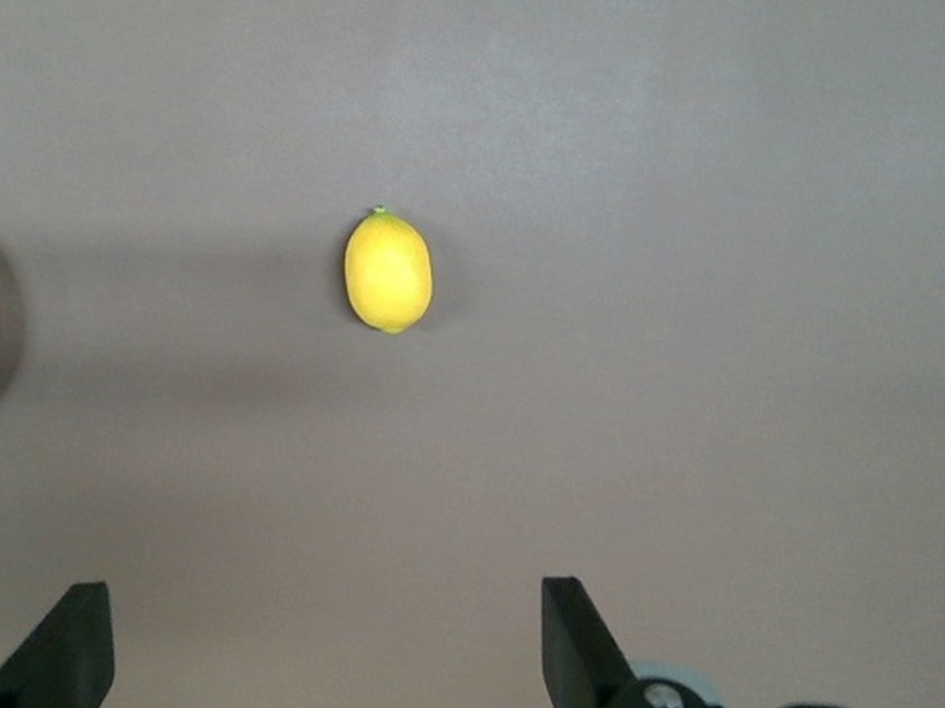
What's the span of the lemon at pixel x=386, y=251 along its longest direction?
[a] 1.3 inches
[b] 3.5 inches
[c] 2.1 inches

b

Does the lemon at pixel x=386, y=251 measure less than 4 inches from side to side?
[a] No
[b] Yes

b

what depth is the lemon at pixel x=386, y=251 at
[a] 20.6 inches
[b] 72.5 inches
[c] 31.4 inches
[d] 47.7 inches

a

